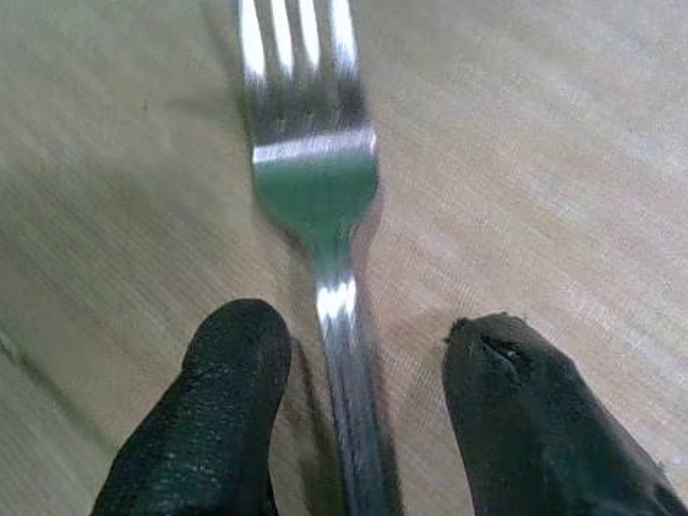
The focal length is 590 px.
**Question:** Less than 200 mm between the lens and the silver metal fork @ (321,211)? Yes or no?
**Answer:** yes

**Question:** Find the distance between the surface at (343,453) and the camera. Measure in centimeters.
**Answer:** 9.5 cm

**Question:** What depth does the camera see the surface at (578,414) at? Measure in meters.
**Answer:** 0.070 m

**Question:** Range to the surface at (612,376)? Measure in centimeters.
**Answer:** 11.0 cm

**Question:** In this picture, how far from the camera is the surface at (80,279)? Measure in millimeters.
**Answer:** 117 mm

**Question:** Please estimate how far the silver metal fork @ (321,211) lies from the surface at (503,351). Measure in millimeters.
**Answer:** 49 mm

